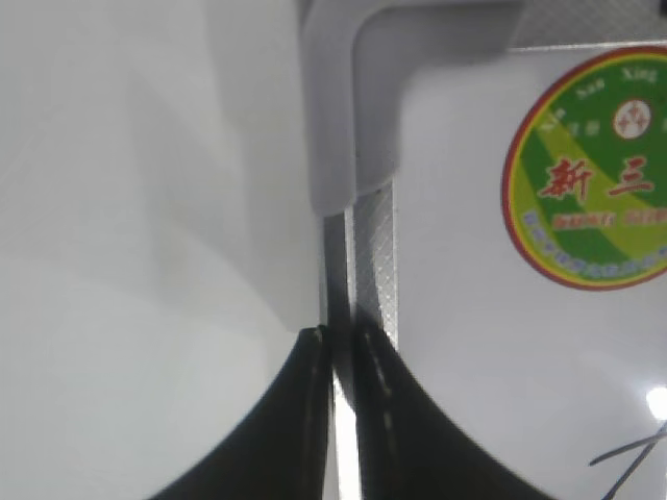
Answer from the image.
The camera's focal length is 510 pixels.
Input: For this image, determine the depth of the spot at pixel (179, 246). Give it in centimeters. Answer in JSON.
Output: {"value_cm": 12.5}
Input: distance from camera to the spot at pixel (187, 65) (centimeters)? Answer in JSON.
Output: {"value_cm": 10.9}
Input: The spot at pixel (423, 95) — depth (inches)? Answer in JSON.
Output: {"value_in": 4.3}
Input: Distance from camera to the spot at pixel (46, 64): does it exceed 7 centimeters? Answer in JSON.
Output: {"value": true}
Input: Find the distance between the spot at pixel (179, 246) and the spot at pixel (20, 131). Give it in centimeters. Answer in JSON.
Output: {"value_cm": 4.3}
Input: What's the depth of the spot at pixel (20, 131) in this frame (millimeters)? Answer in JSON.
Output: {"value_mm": 117}
